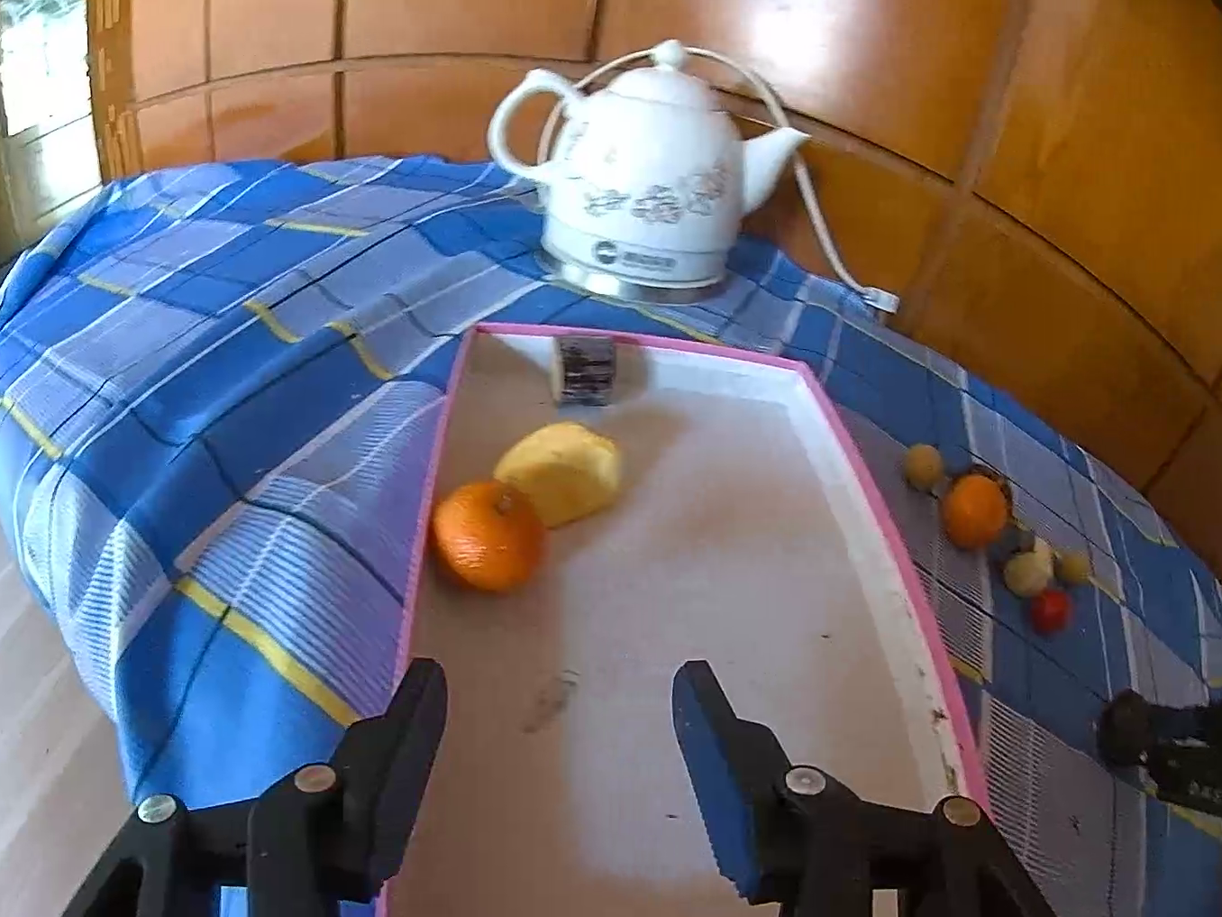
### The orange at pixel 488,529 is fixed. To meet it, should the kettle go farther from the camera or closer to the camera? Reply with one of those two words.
Closer.

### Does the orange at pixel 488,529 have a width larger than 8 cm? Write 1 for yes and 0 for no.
0

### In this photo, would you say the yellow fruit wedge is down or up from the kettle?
Down.

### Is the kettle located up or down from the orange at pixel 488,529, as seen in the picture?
Up.

